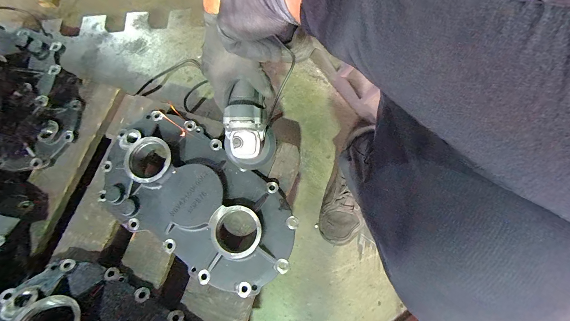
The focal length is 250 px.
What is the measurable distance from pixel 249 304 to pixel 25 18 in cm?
103.5

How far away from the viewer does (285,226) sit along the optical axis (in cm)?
45.5

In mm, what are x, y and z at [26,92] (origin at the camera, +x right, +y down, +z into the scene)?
(-477, -126, 466)

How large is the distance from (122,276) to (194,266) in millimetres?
128

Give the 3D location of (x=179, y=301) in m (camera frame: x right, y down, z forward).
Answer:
(-0.183, 0.245, 0.440)

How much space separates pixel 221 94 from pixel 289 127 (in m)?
0.30

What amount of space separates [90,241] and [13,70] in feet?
1.12

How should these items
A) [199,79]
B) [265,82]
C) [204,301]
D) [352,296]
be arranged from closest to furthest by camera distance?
[265,82] < [204,301] < [352,296] < [199,79]

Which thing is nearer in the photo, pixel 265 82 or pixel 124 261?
pixel 265 82

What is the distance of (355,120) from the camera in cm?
65.6

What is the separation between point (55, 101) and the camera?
1.647 ft

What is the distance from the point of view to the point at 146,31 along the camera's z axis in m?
0.75

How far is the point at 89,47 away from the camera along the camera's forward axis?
74.0cm

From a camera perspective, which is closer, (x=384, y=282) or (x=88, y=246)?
(x=88, y=246)

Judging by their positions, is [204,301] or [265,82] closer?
[265,82]

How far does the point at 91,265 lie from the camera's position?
44.2cm

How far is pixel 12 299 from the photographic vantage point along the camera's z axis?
38.4 centimetres

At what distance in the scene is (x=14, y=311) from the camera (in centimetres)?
37.1

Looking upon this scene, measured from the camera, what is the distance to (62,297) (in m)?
0.38

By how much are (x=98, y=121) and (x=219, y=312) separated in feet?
1.47

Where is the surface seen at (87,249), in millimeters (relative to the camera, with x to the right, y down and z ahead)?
(-363, 164, 466)

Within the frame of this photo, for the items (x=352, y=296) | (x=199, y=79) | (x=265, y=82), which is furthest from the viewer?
(x=199, y=79)

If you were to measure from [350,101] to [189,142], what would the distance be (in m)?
0.42
